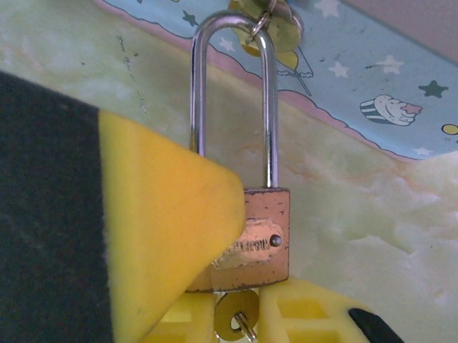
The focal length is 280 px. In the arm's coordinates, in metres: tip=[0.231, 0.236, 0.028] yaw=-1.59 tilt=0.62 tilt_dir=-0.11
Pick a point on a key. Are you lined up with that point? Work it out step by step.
Key: at (236, 316)
Going straight down, the gripper lands at: (236, 280)
Offset right in the image ≈ -0.001 m
Offset up in the image ≈ -0.006 m
Image right, in the arm's axes = (cos(yaw), sin(yaw)) = (cos(-1.59), sin(-1.59)) = (-0.019, -1.000)
Image up, in the arm's axes = (-sin(yaw), cos(yaw)) = (1.000, -0.019)
Move = offset right × image right + offset up × image up = -0.001 × (-0.019, -1.000) + (-0.006) × (1.000, -0.019) = (-0.006, 0.001) m
New position = tip + move = (0.231, 0.236) + (-0.006, 0.001) = (0.225, 0.237) m
Length of the move = √((-0.006)² + 0.001²) = 0.006 m
Lined up (within 0.02 m)? 0.006 < 0.02, so yes
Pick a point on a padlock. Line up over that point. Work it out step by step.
Padlock: at (265, 229)
Going straight down, the gripper lands at: (236, 280)
Offset right in the image ≈ 0.007 m
Offset up in the image ≈ 0.018 m
Image right, in the arm's axes = (cos(yaw), sin(yaw)) = (cos(-1.59), sin(-1.59)) = (-0.019, -1.000)
Image up, in the arm's axes = (-sin(yaw), cos(yaw)) = (1.000, -0.019)
Move = offset right × image right + offset up × image up = 0.007 × (-0.019, -1.000) + 0.018 × (1.000, -0.019) = (0.018, -0.007) m
New position = tip + move = (0.231, 0.236) + (0.018, -0.007) = (0.249, 0.229) m
Length of the move = √(0.018² + (-0.007)²) = 0.019 m
Already lined up (within 0.02 m)? 0.019 < 0.02, so yes
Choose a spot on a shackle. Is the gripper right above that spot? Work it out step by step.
Shackle: at (232, 86)
Going straight down, the gripper lands at: (236, 280)
Offset right in the image ≈ 0.002 m
Offset up in the image ≈ 0.078 m
Image right, in the arm's axes = (cos(yaw), sin(yaw)) = (cos(-1.59), sin(-1.59)) = (-0.019, -1.000)
Image up, in the arm's axes = (-sin(yaw), cos(yaw)) = (1.000, -0.019)
Move = offset right × image right + offset up × image up = 0.002 × (-0.019, -1.000) + 0.078 × (1.000, -0.019) = (0.078, -0.003) m
New position = tip + move = (0.231, 0.236) + (0.078, -0.003) = (0.309, 0.233) m
Length of the move = √(0.078² + (-0.003)²) = 0.078 m
Lined up (within 0.02 m)? 0.078 ≥ 0.02, so no
